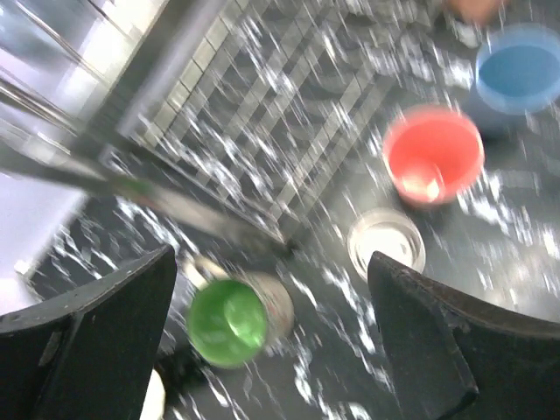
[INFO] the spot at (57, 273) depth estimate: 61.6 centimetres
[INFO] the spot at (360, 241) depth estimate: 45.8 centimetres
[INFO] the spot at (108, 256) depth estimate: 58.5 centimetres
